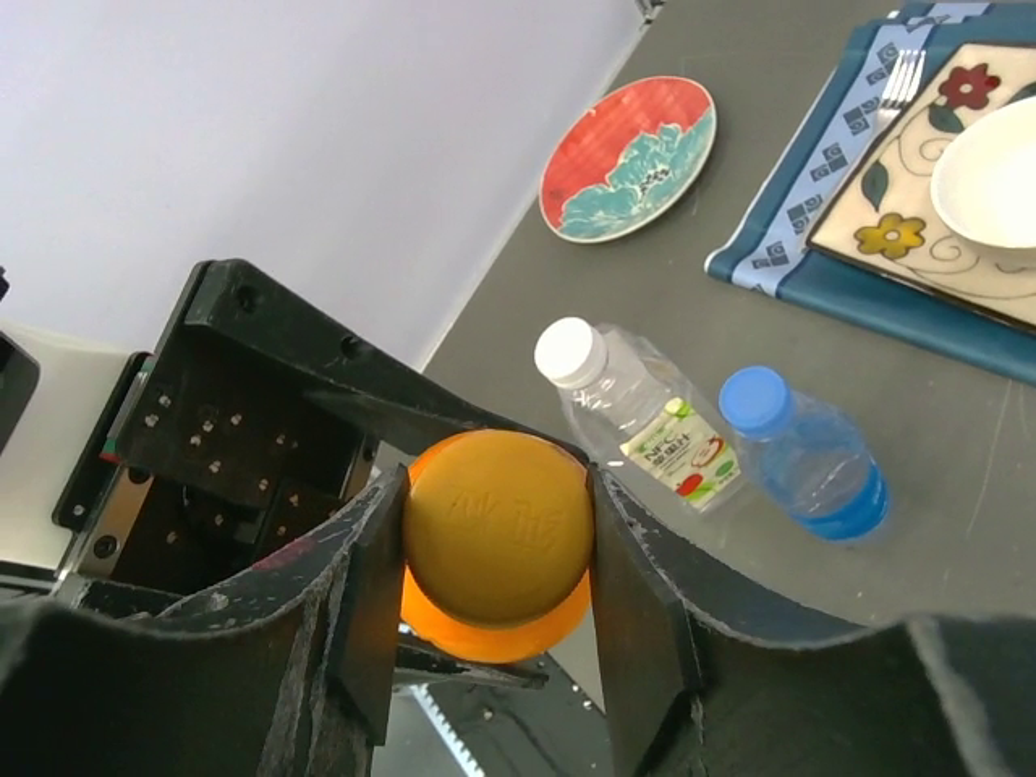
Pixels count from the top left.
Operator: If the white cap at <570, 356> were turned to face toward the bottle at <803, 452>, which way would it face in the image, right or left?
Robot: right
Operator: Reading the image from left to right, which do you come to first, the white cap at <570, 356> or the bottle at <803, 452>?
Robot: the white cap
